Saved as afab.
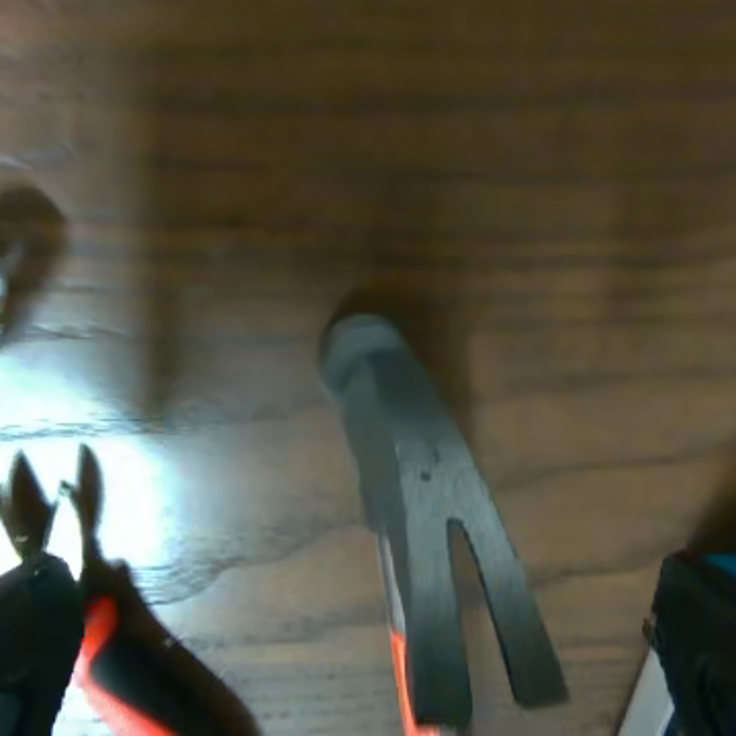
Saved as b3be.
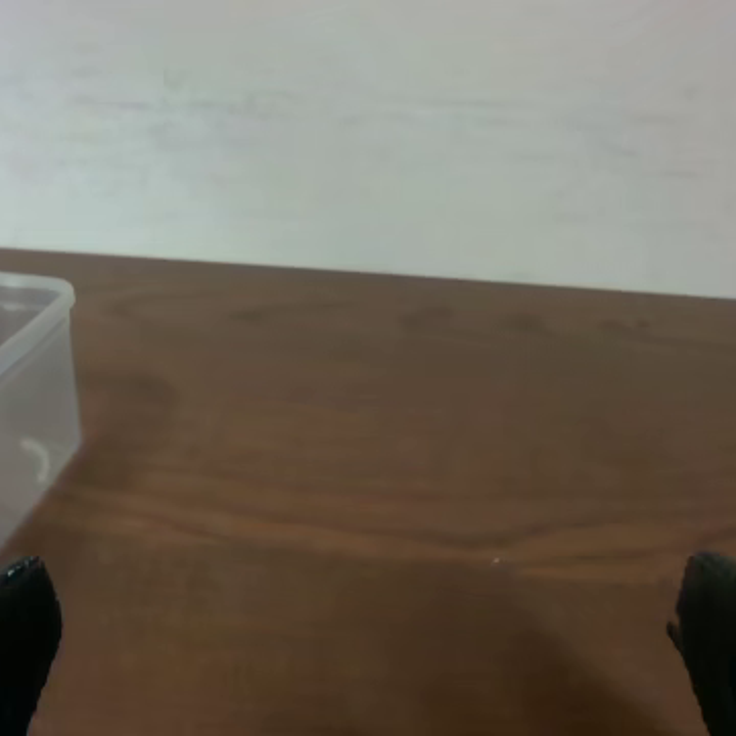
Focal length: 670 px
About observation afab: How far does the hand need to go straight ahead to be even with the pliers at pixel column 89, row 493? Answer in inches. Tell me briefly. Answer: Looks like 1.1in.
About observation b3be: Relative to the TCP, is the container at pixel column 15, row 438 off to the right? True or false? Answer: False.
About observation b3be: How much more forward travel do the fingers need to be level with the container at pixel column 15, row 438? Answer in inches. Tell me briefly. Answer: Approximately 7.5in.
